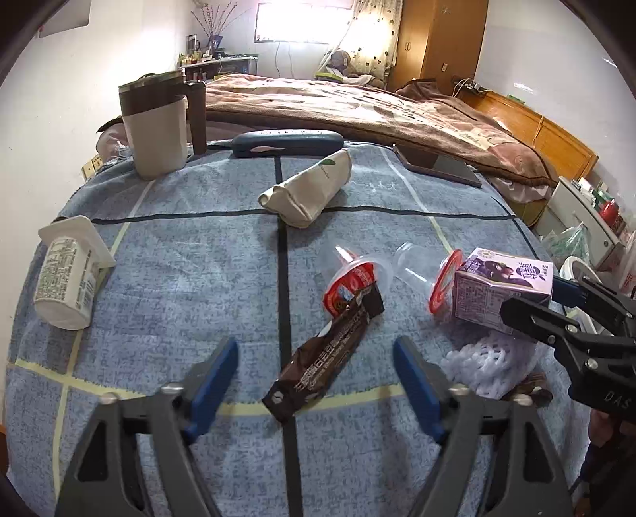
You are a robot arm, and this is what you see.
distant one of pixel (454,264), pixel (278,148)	pixel (278,148)
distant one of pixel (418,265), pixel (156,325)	pixel (418,265)
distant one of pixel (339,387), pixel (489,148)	pixel (489,148)
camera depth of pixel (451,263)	139 millimeters
